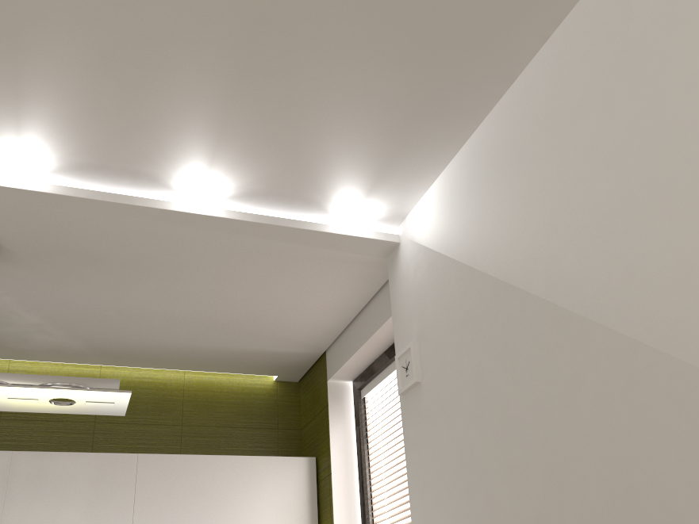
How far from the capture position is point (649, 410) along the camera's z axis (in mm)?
1704

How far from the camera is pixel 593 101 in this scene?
206 cm

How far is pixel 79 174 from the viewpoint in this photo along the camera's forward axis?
283cm

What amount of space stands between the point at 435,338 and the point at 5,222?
1.83m

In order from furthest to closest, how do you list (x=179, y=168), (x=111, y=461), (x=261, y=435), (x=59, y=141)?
(x=261, y=435) → (x=111, y=461) → (x=179, y=168) → (x=59, y=141)

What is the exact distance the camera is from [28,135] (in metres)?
2.61

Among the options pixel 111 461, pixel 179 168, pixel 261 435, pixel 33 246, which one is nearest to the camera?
pixel 179 168

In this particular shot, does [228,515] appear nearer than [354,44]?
No

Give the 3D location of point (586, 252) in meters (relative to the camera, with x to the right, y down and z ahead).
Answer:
(0.68, -0.03, 2.00)

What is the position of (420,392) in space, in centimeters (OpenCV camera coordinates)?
(30, 54, 289)

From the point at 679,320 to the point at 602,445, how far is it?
1.36ft

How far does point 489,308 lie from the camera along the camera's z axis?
2.47 metres

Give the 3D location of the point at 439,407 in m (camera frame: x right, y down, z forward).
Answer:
(0.35, 0.57, 2.72)

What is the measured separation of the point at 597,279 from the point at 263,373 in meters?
3.13

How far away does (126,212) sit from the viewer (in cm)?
292

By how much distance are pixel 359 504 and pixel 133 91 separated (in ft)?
8.86

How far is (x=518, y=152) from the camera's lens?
7.91ft

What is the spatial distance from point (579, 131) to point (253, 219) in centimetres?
147

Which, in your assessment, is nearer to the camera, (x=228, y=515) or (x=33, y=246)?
(x=33, y=246)

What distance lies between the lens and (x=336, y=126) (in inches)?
104

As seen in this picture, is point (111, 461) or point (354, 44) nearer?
point (354, 44)

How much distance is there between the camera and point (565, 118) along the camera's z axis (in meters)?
2.18

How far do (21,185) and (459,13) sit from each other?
1.77 meters
